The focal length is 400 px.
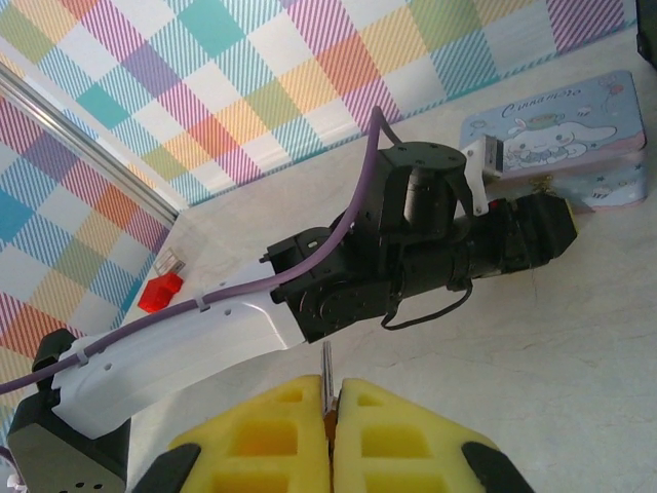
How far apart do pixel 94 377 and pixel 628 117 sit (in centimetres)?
51.0

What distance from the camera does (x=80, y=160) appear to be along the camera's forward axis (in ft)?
3.115

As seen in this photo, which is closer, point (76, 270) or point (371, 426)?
point (371, 426)

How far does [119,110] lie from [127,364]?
2.514ft

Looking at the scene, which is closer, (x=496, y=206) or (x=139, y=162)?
(x=496, y=206)

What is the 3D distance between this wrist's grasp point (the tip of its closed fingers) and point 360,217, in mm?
211

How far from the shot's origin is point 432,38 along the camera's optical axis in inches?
25.50

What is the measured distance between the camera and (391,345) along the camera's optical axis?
0.463 meters

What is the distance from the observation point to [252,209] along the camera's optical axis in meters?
0.853

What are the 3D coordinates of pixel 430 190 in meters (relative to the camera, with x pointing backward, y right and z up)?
(-0.283, 0.075, 0.040)

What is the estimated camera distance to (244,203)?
88.6 cm

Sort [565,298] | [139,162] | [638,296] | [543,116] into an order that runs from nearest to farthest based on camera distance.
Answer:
[638,296] < [565,298] < [543,116] < [139,162]

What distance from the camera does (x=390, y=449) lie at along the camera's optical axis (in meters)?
0.073

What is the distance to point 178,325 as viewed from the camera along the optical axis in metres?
0.298

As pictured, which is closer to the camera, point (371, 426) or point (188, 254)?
point (371, 426)

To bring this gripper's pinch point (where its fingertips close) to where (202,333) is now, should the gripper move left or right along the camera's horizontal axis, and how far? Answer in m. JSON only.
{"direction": "left", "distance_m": 0.090}

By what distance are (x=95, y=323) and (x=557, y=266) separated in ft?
2.970

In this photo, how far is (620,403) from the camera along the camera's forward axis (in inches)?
12.41

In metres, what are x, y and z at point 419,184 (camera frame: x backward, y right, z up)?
(-0.280, 0.066, 0.044)

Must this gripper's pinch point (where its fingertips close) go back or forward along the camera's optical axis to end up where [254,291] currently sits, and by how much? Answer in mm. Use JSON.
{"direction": "forward", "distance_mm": 203}

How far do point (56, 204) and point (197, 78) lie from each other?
0.430m

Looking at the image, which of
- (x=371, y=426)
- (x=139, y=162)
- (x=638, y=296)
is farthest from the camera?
(x=139, y=162)

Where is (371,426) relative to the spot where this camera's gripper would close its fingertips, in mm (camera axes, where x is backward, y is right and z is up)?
(23, 7, 4)

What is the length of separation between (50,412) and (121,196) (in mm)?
852

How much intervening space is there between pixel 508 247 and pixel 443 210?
9.9 cm

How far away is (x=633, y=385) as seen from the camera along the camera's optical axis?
31.7 cm

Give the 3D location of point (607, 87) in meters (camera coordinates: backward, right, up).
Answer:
(-0.415, 0.294, 0.166)
